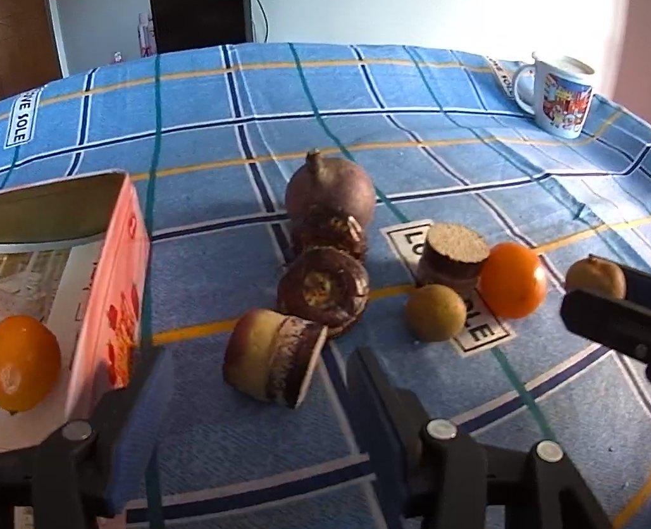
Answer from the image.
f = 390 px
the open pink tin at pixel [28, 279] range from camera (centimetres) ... 17.7
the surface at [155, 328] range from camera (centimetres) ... 16.7
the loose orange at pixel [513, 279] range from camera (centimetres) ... 17.3
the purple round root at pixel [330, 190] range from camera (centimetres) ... 19.6
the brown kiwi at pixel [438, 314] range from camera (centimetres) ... 16.3
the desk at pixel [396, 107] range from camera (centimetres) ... 40.3
